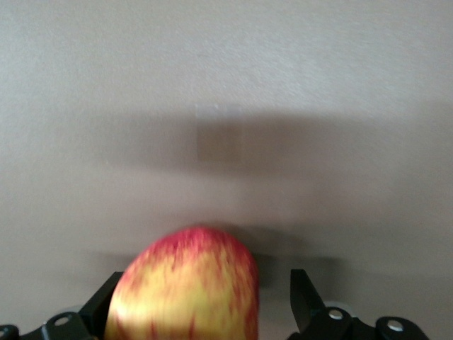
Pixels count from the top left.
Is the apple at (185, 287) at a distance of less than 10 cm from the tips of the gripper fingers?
Yes.
